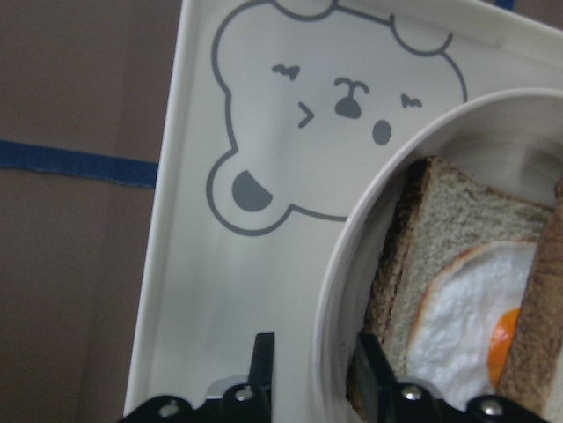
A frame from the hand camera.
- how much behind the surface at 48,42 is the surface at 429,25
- Around 0.040 m.
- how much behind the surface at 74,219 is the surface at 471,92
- Around 0.042 m.
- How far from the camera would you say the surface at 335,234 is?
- Around 0.178 m.
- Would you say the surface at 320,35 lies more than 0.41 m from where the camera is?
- No.
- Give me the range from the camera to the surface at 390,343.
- Around 0.160 m.
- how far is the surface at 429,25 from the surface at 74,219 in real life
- Around 0.170 m.
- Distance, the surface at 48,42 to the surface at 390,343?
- Around 0.167 m.
